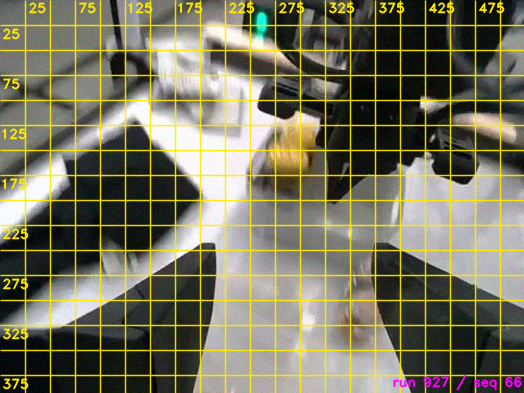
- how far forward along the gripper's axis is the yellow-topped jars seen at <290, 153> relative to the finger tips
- 12.5 inches
